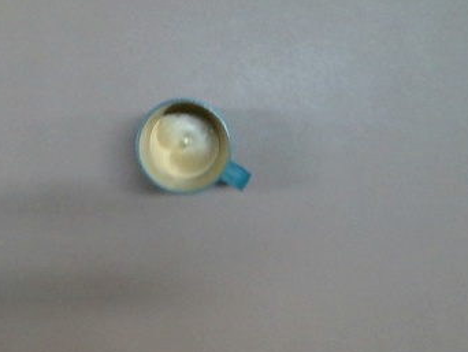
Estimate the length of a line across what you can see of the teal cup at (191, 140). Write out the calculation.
Physical span ≈ 9.1 cm
Endpoints: (188, 99), (195, 192)
Span in the image = √((195 − 188)² + (192 − 99)²) = 93 px
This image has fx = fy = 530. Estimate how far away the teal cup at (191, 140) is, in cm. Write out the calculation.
Distance from the camera = focal length × physical span ÷ span in the image = 530 × 9.1 ÷ 93 = 51.9 cm
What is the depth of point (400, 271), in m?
0.559
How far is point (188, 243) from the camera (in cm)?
56.7
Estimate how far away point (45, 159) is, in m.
0.559
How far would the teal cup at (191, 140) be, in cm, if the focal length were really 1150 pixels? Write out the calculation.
Distance from the camera = focal length × physical span ÷ span in the image = 1150 × 9.1 ÷ 93 = 112.5 cm
